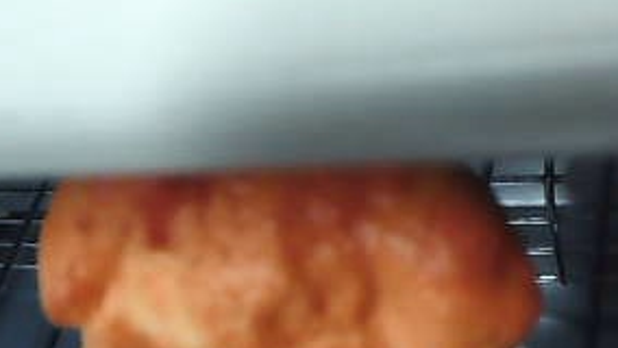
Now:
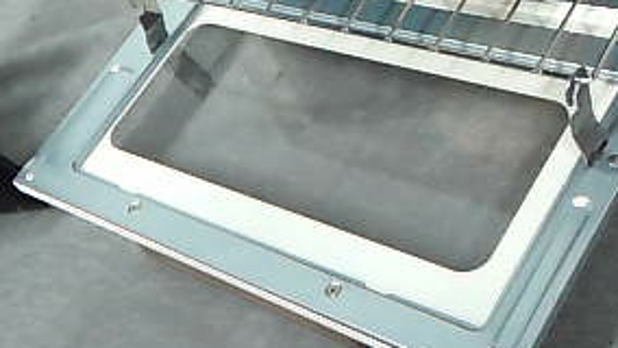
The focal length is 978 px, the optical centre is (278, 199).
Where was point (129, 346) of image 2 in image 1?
out of view
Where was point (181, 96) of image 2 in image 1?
out of view
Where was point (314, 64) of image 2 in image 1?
out of view
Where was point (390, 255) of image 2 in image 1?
out of view
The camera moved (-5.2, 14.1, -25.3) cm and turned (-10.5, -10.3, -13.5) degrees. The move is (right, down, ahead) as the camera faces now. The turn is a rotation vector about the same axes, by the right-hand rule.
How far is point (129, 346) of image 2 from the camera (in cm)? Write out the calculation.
In image 1: out of view, so can't triangulate
Depth by eye: about 47.5 cm
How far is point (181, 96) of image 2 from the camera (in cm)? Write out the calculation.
In image 1: out of view, so can't triangulate
Depth by eye: about 56.4 cm
